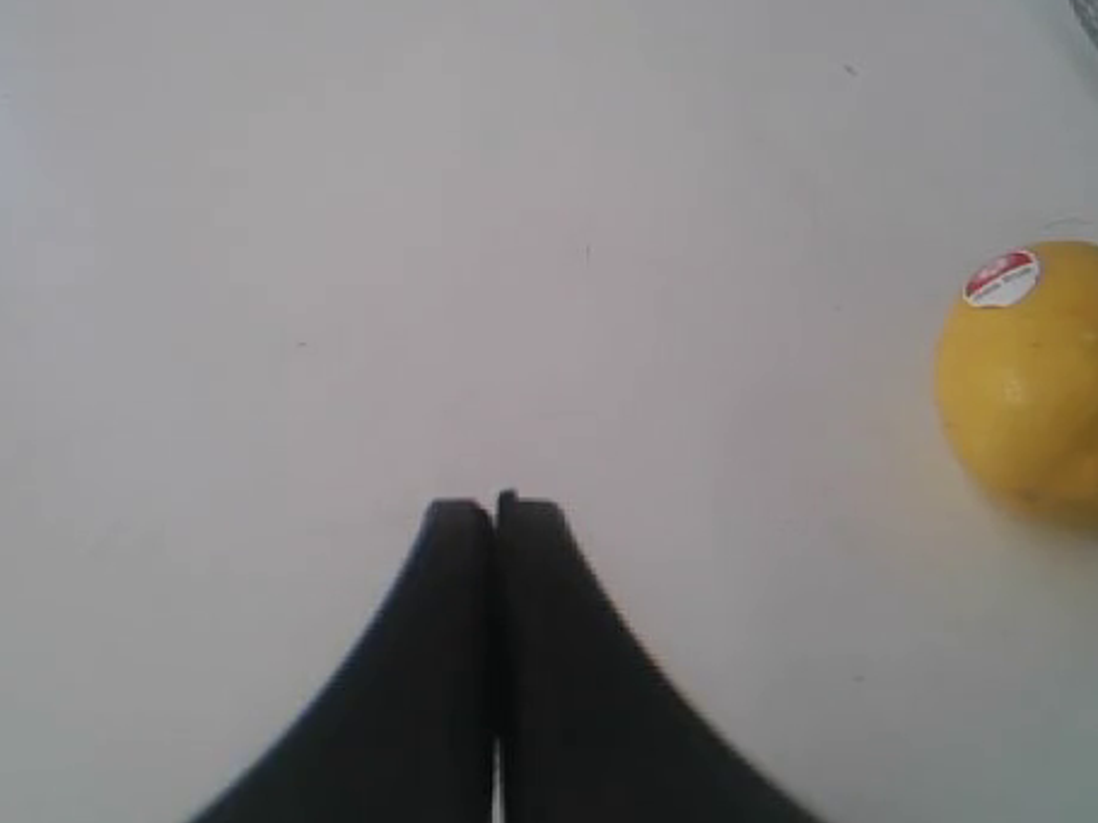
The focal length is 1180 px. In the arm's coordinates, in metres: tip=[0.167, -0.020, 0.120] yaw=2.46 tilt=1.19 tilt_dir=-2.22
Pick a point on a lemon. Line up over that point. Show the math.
Lemon: at (1084, 382)
Going straight down, the gripper lands: below the picture
Gap right in the picture ≈ 0.115 m
Gap up in the picture ≈ 0.097 m
Picture right, in the arm's axes = (cos(yaw), sin(yaw)) = (cos(2.46), sin(2.46)) = (-0.777, 0.630)
Picture up, in the arm's axes = (-sin(yaw), cos(yaw)) = (-0.630, -0.777)
Move = gap right × picture right + gap up × picture up = 0.115 × (-0.777, 0.630) + 0.097 × (-0.630, -0.777) = (-0.150, -0.003) m
Target = tip + move = (0.167, -0.020) + (-0.150, -0.003) = (0.017, -0.023) m
Distance to move = √((-0.150)² + (-0.003)²) = 0.150 m
Lined up before the move (within 0.02 m)? 0.150 ≥ 0.02, so no
